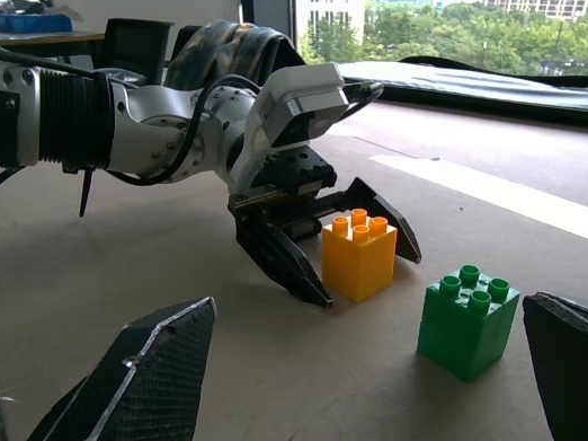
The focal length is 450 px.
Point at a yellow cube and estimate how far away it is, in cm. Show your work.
Position in the image: (357, 249)
Edge pixels: (359, 209), (359, 301)
Apparent size = 301 - 209 = 92 px
Physical size ≈ 5.5 cm
Depth = focal length · physical size / apparent size = 450 · 5.5 / 92 = 26.9 cm
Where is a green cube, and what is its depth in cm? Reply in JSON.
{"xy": [470, 306], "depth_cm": 19.4}
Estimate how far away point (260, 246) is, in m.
0.27
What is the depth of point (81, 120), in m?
0.28
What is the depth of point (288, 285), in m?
0.27
